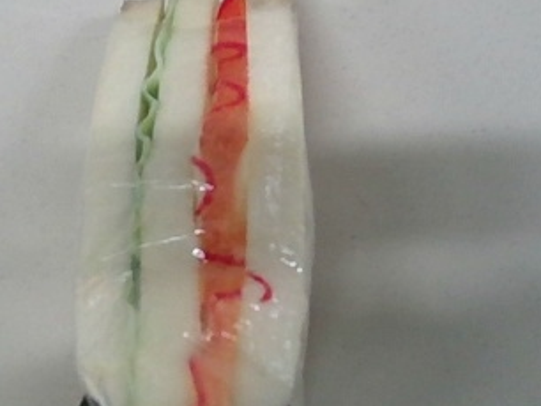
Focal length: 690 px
Prompt: Which is farther from the spot the photo was taken from, the point at (186, 378) or the point at (23, 223)? Reply in plain English.
Response: Of the point at (186, 378) and the point at (23, 223), the camera is farther from the point at (23, 223).

Prompt: Report the point-to-point distance between the point at (115, 154) and the point at (165, 240). Reply in plain English.
Response: From the point at (115, 154) to the point at (165, 240) it is 2.6 cm.

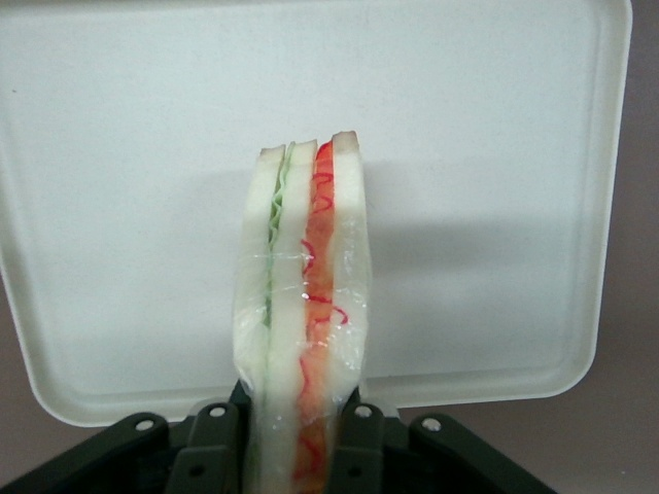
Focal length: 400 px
Prompt: Which is farther from the spot the photo was taken from, the point at (270, 84) or the point at (345, 173)? Reply in plain English.
Response: Of the point at (270, 84) and the point at (345, 173), the camera is farther from the point at (270, 84).

Prompt: Report the point-to-point distance between the point at (135, 401) and the point at (37, 75). Reply in plain English.
Response: From the point at (135, 401) to the point at (37, 75) it is 21.5 cm.

